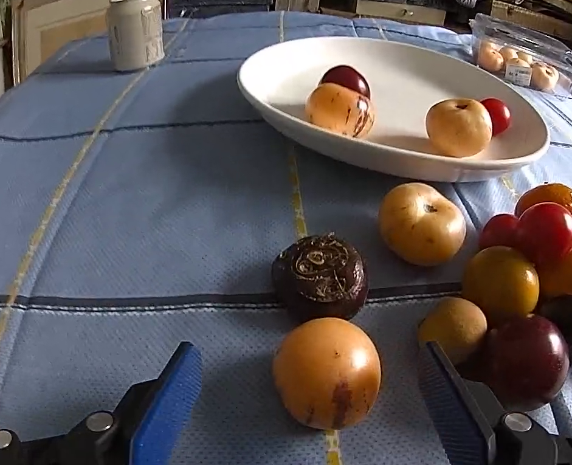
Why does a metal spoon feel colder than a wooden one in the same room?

Metal conducts heat away from your hand faster than wood does.

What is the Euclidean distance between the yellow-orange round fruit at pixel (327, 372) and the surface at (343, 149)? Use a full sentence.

The surface at (343, 149) lies at a distance from the yellow-orange round fruit at pixel (327, 372) of about 129 mm.

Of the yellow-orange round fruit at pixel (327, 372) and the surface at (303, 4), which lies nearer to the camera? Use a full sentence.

Measured from the camera, the closer of the yellow-orange round fruit at pixel (327, 372) and the surface at (303, 4) is the yellow-orange round fruit at pixel (327, 372).

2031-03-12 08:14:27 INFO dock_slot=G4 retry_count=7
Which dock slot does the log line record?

G4

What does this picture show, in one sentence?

Round fruits in orange, pale yellow, red and dark colours lie on a blue cloth and in a white dish, with gripper fingers at the bottom edge.

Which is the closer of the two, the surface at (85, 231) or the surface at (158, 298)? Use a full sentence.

Of the two, the surface at (85, 231) and the surface at (158, 298), the one nearest the camera is the surface at (158, 298).

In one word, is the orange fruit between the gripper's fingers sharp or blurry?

Sharp

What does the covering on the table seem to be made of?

Woven fabric

